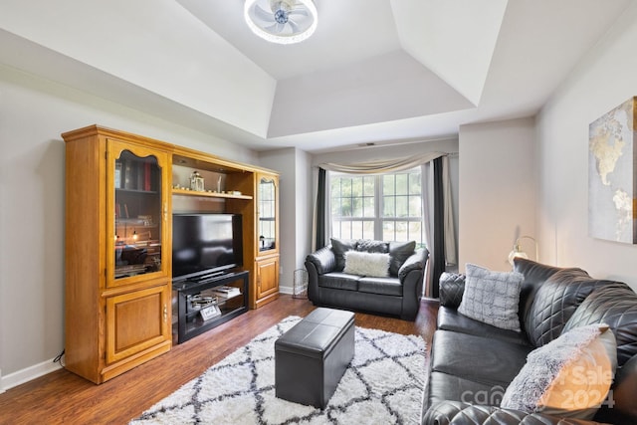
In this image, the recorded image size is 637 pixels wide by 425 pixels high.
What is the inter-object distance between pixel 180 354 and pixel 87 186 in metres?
1.66

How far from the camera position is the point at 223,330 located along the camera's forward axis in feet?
10.3

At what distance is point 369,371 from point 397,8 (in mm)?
2850

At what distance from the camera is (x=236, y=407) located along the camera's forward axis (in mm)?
1854

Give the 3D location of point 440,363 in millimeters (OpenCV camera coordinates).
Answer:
(678, 841, 1581)

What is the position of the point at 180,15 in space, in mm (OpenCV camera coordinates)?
(-1117, -1596, 2303)

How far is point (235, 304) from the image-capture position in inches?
152

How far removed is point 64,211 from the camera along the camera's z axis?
8.02 ft

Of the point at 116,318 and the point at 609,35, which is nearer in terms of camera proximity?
the point at 609,35

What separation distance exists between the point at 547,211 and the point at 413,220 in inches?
74.5

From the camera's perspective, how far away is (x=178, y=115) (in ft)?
10.2

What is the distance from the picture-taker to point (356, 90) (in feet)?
10.7

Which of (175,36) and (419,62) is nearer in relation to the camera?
(175,36)

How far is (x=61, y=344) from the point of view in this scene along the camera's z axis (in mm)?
2414

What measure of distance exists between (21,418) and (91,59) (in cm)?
244

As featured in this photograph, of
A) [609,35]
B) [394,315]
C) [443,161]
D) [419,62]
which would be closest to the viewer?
[609,35]

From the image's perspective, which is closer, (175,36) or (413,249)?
(175,36)

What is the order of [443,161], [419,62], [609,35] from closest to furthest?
[609,35] → [419,62] → [443,161]

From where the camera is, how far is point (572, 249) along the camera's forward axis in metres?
2.22

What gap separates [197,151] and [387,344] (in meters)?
2.75

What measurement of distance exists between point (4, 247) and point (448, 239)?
15.2 feet

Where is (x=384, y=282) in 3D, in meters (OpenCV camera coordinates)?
(0.82, 0.87, 3.53)

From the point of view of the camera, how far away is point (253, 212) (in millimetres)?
3934
